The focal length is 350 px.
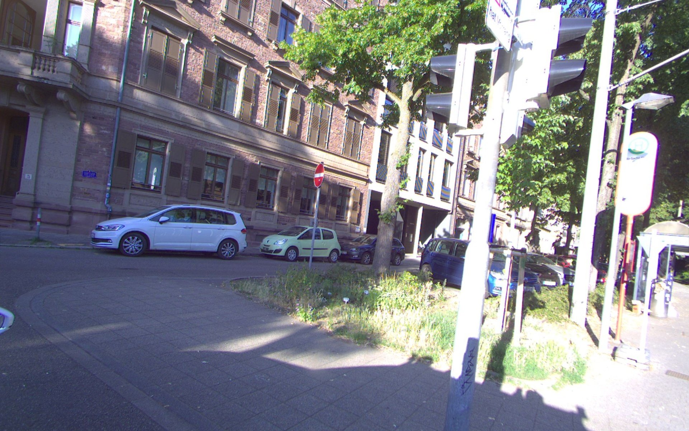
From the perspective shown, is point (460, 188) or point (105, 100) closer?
point (105, 100)

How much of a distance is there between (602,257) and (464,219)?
22.7 meters

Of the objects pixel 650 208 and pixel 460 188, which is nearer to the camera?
pixel 650 208

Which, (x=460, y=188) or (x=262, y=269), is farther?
(x=460, y=188)

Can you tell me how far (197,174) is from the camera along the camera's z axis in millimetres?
14822

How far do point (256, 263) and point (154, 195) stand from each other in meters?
5.32

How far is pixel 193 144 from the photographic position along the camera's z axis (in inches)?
578

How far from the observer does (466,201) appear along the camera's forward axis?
32.3 m

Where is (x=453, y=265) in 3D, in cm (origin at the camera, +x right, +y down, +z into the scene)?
(340, 124, 1118)

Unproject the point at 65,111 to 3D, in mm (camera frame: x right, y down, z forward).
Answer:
(-9658, -3775, 12207)

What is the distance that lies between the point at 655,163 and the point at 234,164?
14365mm

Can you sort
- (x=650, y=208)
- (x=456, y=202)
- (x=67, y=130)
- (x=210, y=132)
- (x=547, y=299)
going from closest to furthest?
(x=650, y=208)
(x=547, y=299)
(x=67, y=130)
(x=210, y=132)
(x=456, y=202)

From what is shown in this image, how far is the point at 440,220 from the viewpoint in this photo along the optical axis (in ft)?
102

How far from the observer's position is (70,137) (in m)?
12.2

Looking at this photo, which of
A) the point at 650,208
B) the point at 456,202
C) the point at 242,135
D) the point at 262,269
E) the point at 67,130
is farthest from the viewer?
the point at 456,202

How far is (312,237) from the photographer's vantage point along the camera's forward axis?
1649cm

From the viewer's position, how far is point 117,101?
12644 mm

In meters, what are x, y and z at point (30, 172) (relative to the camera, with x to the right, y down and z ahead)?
(-10.56, -1.69, 11.85)

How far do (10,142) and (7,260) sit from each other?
29.8 ft

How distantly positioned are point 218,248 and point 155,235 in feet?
6.32

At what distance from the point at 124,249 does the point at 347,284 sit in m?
6.66

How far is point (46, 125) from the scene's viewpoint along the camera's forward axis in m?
12.1

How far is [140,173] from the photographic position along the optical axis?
14047 millimetres
